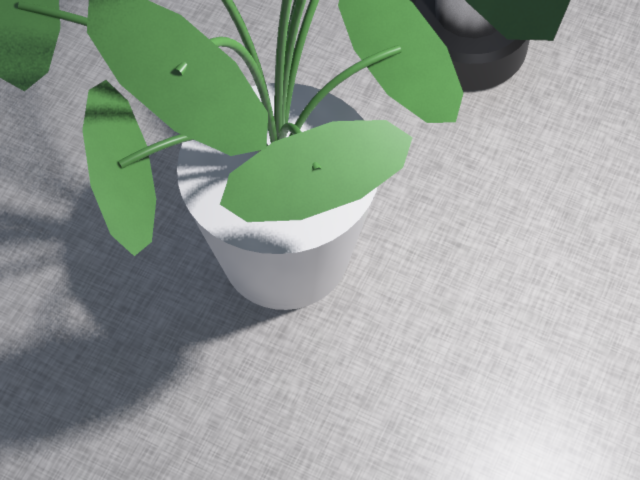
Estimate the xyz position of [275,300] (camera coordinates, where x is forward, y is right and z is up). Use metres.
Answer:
(0.683, -0.024, -0.033)

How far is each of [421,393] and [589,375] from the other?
0.302 ft

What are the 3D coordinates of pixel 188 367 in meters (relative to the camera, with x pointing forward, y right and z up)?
(0.682, -0.072, -0.070)

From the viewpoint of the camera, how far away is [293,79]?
1.923ft

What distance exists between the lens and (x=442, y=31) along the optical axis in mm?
749

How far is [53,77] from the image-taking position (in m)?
0.78

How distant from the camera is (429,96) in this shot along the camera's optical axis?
1.921 feet

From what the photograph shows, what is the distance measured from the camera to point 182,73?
0.47 metres

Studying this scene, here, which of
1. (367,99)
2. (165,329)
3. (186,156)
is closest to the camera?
(186,156)

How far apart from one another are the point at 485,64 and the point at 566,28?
82 millimetres

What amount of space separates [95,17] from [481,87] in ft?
1.13

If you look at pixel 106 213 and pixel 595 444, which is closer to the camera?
pixel 106 213

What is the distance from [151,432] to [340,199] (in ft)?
0.66

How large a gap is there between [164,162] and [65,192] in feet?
0.20

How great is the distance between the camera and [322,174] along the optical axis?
0.53m

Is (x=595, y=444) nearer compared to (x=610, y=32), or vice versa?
(x=595, y=444)

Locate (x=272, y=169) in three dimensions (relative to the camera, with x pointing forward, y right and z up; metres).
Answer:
(0.531, -0.020, 0.030)

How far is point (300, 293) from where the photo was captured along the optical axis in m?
0.67

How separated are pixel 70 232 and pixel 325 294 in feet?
0.51

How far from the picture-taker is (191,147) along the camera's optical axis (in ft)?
2.10

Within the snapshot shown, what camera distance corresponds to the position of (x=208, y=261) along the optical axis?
0.71 meters

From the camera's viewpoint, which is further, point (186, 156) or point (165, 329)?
point (165, 329)

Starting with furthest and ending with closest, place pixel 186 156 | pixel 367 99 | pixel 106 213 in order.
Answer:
pixel 367 99
pixel 186 156
pixel 106 213
